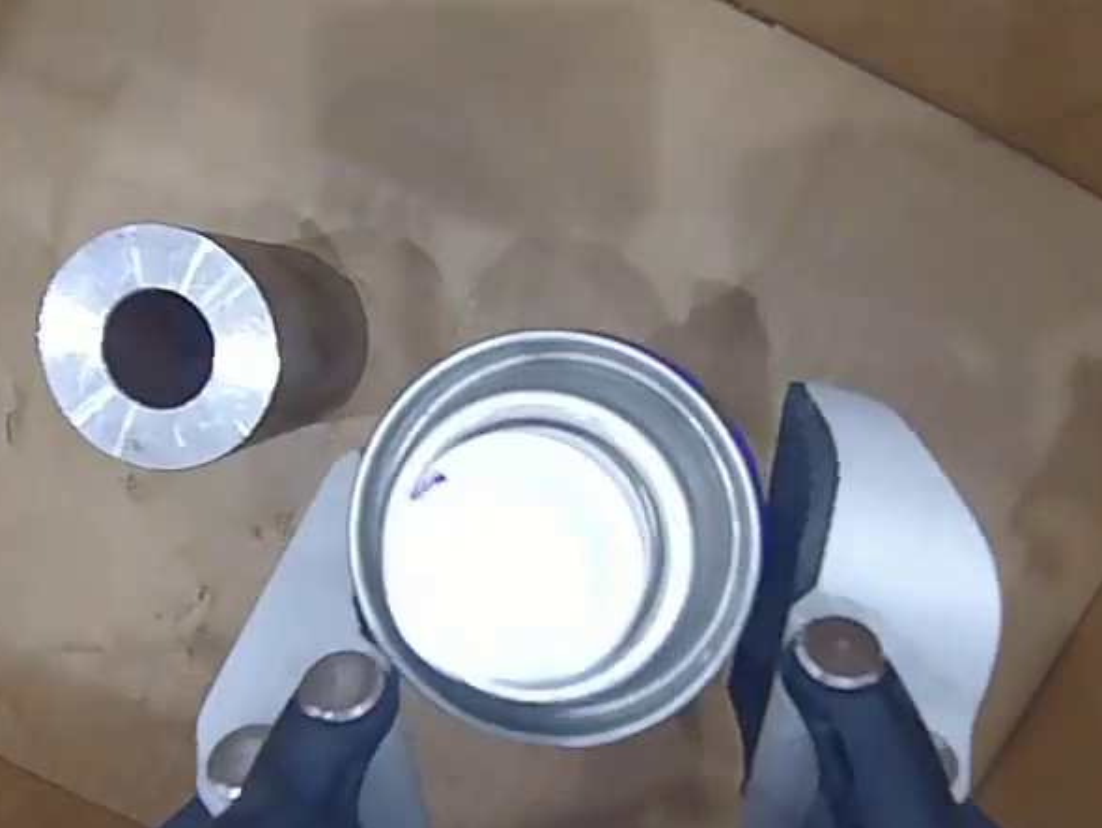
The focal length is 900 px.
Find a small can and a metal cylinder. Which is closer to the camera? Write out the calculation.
Small can: at (557, 509), depth ≈ 9.0 cm
Metal cylinder: at (183, 344), depth ≈ 15.9 cm
Depths: 9.0 < 15.9
Closer to the camera: small can
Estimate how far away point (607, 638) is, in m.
0.089
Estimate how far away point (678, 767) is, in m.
0.202
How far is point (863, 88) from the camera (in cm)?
18.3
